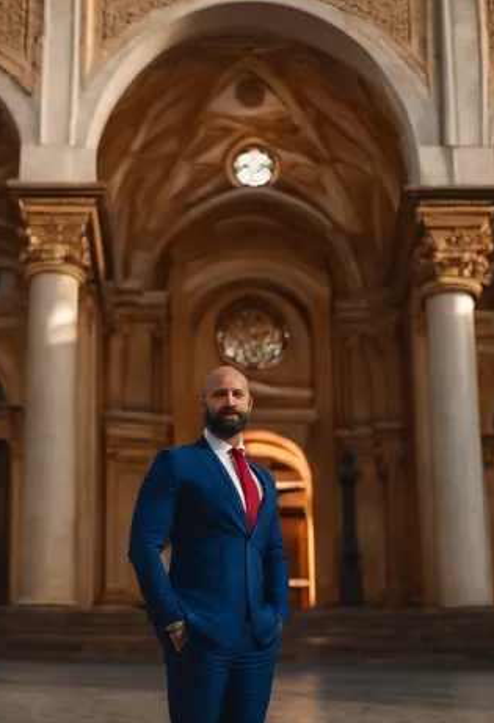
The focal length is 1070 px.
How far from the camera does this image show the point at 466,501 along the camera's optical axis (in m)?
14.2

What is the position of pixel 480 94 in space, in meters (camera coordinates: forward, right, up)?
(15.50, 3.33, 3.80)

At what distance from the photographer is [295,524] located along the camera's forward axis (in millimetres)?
24349

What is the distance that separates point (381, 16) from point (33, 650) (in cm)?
1027

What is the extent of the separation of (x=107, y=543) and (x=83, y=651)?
8505 mm

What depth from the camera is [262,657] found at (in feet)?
7.79

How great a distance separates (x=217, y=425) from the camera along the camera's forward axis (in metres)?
2.51

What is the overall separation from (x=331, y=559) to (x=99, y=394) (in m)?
5.50

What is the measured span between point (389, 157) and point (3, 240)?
7615 mm

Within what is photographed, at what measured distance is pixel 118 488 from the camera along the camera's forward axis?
800 inches

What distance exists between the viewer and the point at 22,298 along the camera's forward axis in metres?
20.7

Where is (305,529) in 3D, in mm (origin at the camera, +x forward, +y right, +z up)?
(23680, 1289, -3729)

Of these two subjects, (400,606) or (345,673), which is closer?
(345,673)

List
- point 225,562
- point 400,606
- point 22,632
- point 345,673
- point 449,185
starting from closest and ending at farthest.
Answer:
point 225,562
point 345,673
point 22,632
point 449,185
point 400,606

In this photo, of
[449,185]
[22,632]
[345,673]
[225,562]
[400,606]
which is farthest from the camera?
[400,606]

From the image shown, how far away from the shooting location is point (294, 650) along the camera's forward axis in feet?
38.5

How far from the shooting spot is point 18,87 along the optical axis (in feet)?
50.2

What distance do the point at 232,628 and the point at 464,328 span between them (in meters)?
13.0

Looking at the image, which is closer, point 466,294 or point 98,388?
point 466,294

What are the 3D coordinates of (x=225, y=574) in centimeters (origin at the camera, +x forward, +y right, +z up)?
(235, -5, -47)

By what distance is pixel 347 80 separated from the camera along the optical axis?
18.4 m

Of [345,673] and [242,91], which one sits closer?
[345,673]

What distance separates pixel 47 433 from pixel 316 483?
27.4 ft
